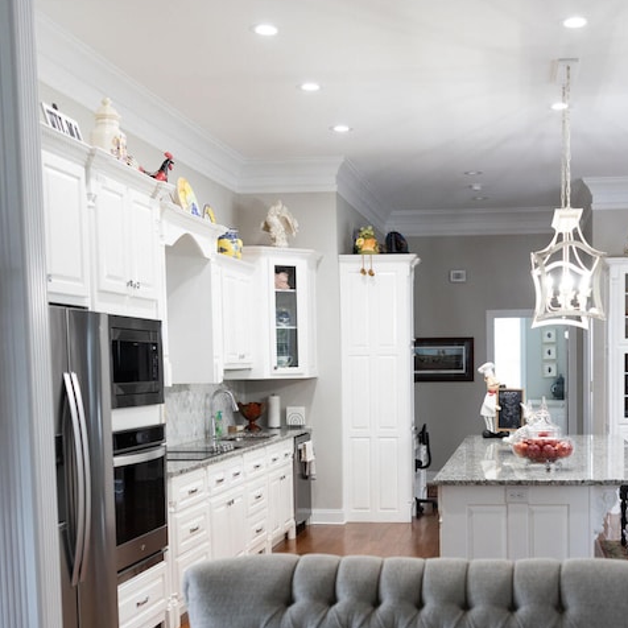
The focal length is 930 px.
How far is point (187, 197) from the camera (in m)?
5.629
